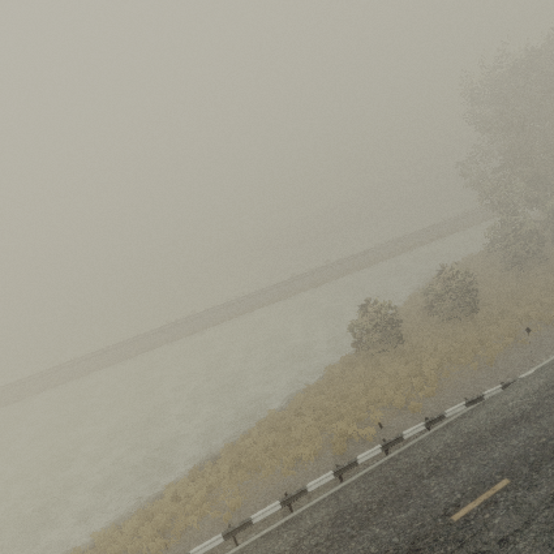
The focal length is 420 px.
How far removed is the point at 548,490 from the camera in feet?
36.0

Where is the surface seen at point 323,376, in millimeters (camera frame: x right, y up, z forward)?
(2605, -5488, 22204)

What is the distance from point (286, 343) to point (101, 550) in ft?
60.3

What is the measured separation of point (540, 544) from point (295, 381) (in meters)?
15.6

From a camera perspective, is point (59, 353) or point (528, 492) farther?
point (59, 353)

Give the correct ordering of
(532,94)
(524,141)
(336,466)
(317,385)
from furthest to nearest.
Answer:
(524,141)
(532,94)
(317,385)
(336,466)

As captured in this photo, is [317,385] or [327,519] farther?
[317,385]

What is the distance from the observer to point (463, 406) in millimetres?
15647

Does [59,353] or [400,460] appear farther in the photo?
[59,353]

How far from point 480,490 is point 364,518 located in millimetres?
3570

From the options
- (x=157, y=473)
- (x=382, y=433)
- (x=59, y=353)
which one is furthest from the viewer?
(x=59, y=353)

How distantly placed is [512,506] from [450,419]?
15.7 feet

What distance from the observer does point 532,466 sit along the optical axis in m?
12.0

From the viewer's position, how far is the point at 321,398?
19866 millimetres

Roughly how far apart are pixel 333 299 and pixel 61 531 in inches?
1063

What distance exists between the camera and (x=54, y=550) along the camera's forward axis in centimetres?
1619

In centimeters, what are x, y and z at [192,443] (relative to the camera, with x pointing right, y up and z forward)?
(-427, -862, 2101)

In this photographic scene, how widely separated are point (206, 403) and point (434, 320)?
1497cm
